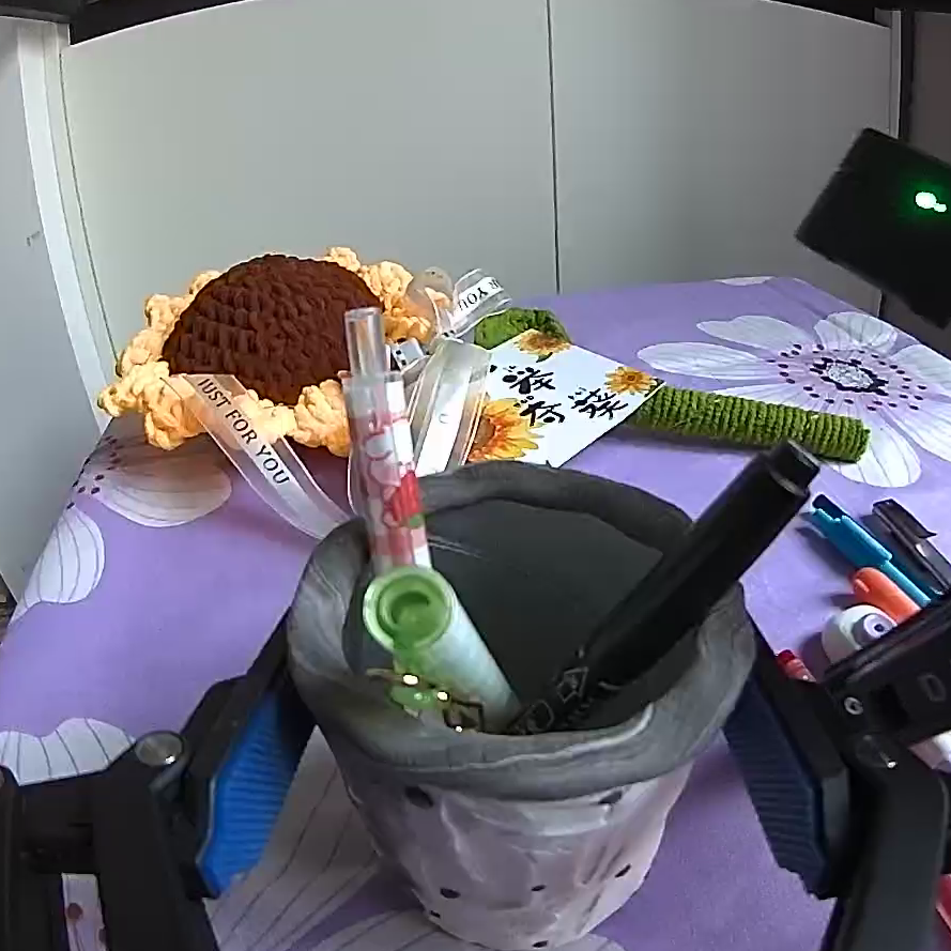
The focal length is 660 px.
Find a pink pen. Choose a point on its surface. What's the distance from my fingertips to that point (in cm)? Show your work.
Where the fingertips would meet: at (524, 621), depth: about 13.1 cm
Pink pen: at (381, 448), depth: about 9.6 cm
Forward = object depth - fingertip depth = 9.6 - 13.1 = -3.5 cm
Right of the fingertips: about -2.1 cm
Down from the fingertips: about -3.5 cm
Straight-line distance = sqrt(forward^2 + right^2 + down^2) = sqrt((-3.5)^2 + (-2.1)^2 + (-3.5)^2) = 5.4 cm
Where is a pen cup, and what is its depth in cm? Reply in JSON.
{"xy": [518, 839], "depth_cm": 8.1}
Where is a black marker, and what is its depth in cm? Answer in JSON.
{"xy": [744, 520], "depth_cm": 8.2}
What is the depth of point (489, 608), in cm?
13.0
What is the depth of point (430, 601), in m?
0.09
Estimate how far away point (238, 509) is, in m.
0.29
